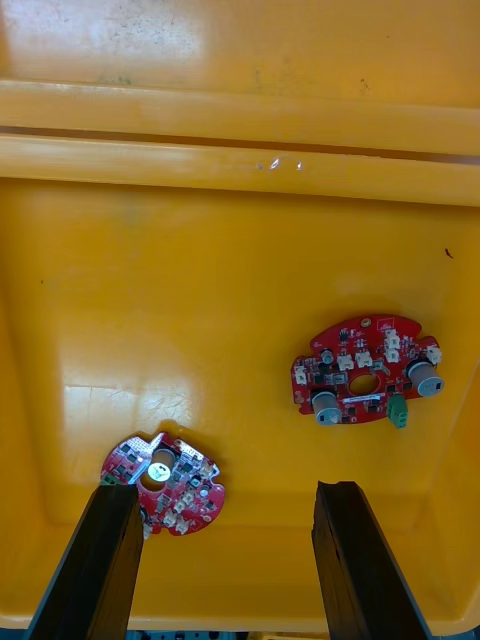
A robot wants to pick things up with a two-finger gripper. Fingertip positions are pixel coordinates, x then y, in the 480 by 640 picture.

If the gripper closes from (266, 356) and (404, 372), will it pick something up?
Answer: No

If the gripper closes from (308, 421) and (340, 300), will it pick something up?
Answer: Yes

